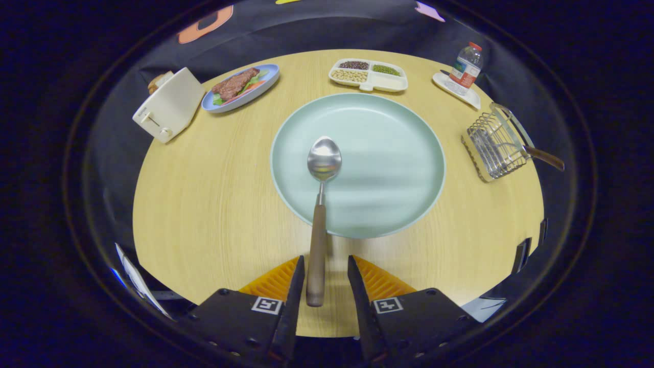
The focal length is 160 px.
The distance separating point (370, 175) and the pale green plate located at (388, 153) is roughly 43 mm.
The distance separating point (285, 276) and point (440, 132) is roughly 296 mm.
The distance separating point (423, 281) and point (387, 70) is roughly 445 mm.
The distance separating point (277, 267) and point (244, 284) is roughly 88 mm.
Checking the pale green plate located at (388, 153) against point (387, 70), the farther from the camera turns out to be point (387, 70).
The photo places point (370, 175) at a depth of 184 mm.
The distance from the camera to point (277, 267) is 117 mm.
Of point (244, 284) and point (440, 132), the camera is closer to point (244, 284).
